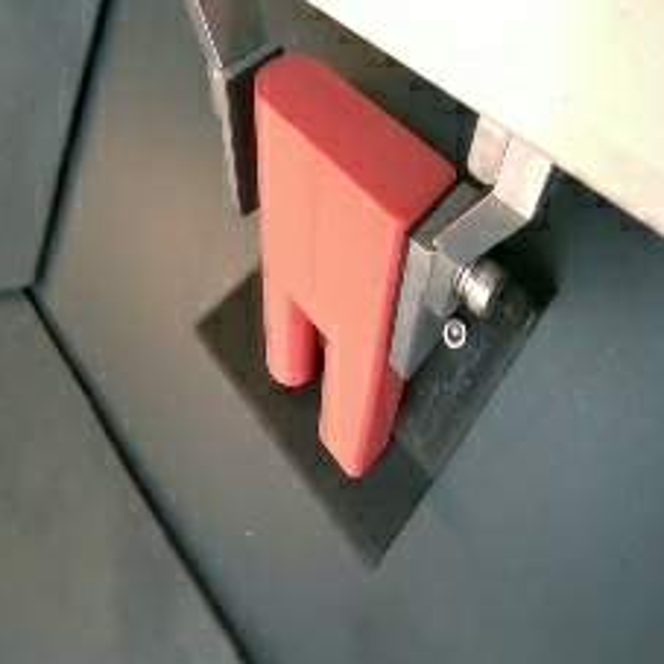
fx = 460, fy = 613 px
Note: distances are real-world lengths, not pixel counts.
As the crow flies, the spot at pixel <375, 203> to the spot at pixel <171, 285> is 19.3 cm.
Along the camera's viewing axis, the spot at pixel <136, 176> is 28.8 cm out.
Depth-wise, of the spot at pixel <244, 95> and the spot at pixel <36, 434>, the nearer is the spot at pixel <244, 95>.
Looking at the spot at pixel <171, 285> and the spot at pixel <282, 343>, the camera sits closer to the spot at pixel <282, 343>.
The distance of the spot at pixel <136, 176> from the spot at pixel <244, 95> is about 17.6 cm.
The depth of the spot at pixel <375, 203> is 12.4 cm.
